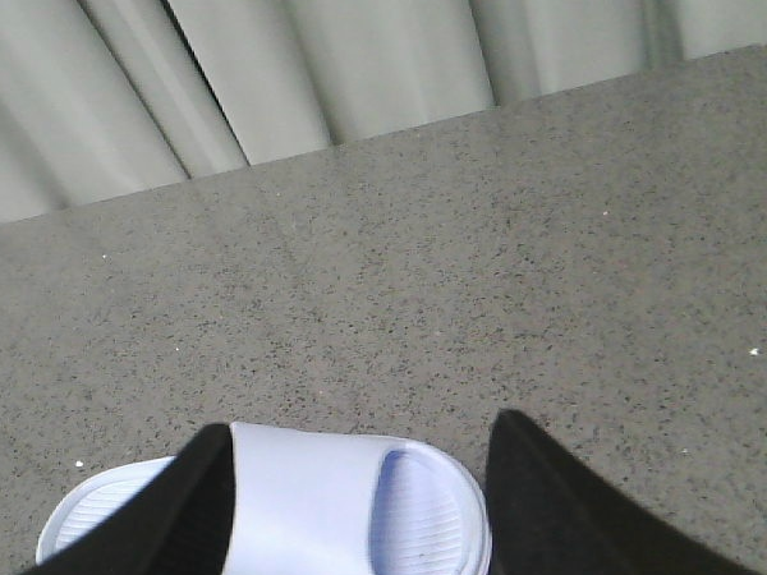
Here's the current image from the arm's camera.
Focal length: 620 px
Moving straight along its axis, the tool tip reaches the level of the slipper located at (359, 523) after 12.0 cm.
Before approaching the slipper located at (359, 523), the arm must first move 0.0 cm left and 11.7 cm down.
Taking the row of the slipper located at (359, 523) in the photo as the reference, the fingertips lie above it.
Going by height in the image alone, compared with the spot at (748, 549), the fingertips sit higher.
